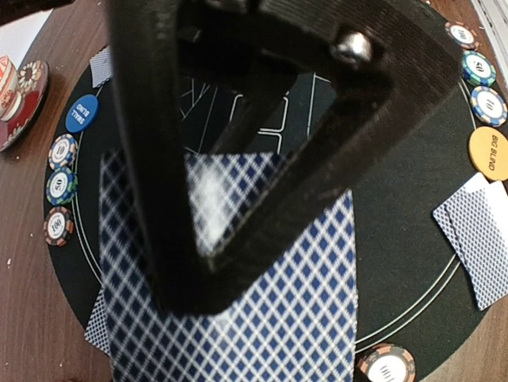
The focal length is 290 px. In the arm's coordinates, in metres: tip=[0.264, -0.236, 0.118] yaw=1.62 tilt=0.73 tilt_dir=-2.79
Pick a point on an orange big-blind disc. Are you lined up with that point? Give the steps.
Orange big-blind disc: at (489, 152)
Where the gripper would land, going straight down: (241, 361)
Error right in the picture ≈ 0.183 m
Error up in the picture ≈ 0.119 m
Picture right, in the arm's axes = (cos(yaw), sin(yaw)) = (cos(1.62), sin(1.62)) = (-0.049, 0.999)
Picture up, in the arm's axes = (-sin(yaw), cos(yaw)) = (-0.999, -0.049)
Move = error right · picture right + error up · picture up = 0.183 · (-0.049, 0.999) + 0.119 · (-0.999, -0.049) = (-0.128, 0.177) m
Target = tip + move = (0.264, -0.236) + (-0.128, 0.177) = (0.136, -0.059) m
Distance to move = √((-0.128)² + 0.177²) = 0.218 m
Lined up (within 0.02 m)? 0.218 ≥ 0.02, so no
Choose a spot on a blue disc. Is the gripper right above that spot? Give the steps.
Blue disc: at (82, 113)
Where the gripper would land, going straight down: (241, 361)
Error right in the picture ≈ -0.205 m
Error up in the picture ≈ 0.204 m
Picture right, in the arm's axes = (cos(yaw), sin(yaw)) = (cos(1.62), sin(1.62)) = (-0.049, 0.999)
Picture up, in the arm's axes = (-sin(yaw), cos(yaw)) = (-0.999, -0.049)
Move = error right · picture right + error up · picture up = -0.205 · (-0.049, 0.999) + 0.204 · (-0.999, -0.049) = (-0.194, -0.215) m
Target = tip + move = (0.264, -0.236) + (-0.194, -0.215) = (0.070, -0.451) m
Distance to move = √((-0.194)² + (-0.215)²) = 0.290 m
Lined up (within 0.02 m)? 0.290 ≥ 0.02, so no
